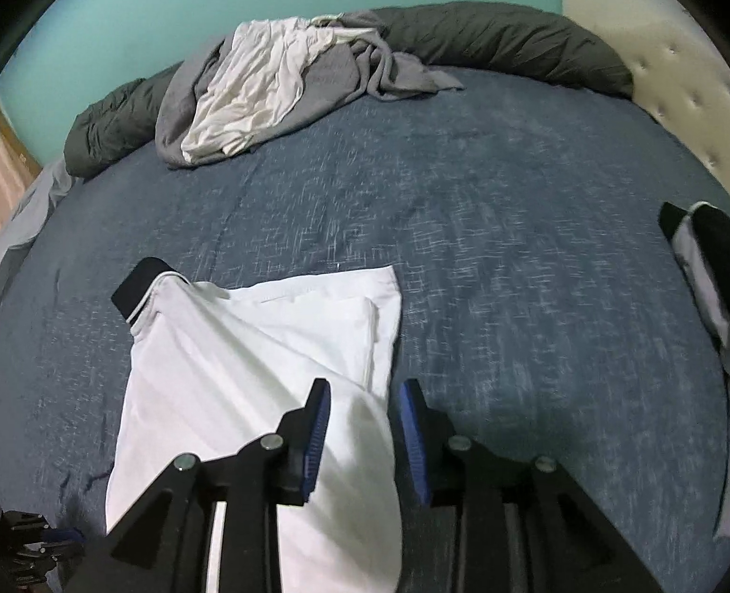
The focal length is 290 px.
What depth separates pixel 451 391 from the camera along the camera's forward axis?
16.4 cm

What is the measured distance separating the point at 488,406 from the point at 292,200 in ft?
0.842

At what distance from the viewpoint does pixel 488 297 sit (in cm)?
19.5

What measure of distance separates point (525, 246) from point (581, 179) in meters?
0.161

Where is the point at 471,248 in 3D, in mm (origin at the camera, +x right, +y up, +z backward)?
(84, 39, -220)

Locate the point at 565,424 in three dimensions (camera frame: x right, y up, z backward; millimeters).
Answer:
(124, -77, -137)

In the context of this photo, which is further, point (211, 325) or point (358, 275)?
point (358, 275)

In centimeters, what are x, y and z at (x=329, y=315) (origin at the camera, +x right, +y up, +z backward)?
(-2.4, -1.3, -19.6)

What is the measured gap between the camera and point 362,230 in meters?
0.246

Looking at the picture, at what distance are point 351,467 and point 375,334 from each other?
8.6 cm

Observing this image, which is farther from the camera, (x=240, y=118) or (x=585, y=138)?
(x=240, y=118)

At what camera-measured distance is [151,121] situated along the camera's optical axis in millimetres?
521

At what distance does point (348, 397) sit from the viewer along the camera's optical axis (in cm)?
15.0

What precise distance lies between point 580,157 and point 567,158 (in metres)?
0.028

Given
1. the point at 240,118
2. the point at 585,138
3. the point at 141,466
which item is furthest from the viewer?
the point at 240,118

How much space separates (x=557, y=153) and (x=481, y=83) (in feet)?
0.933

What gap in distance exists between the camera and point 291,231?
10.14 inches

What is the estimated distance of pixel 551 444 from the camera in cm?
13.3

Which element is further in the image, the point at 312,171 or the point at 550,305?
the point at 312,171

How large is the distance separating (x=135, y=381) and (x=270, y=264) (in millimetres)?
150

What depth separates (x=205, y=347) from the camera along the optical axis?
16.5 centimetres

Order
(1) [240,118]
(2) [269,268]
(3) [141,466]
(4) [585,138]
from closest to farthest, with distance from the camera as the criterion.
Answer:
(3) [141,466] < (2) [269,268] < (4) [585,138] < (1) [240,118]

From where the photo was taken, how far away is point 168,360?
165 millimetres
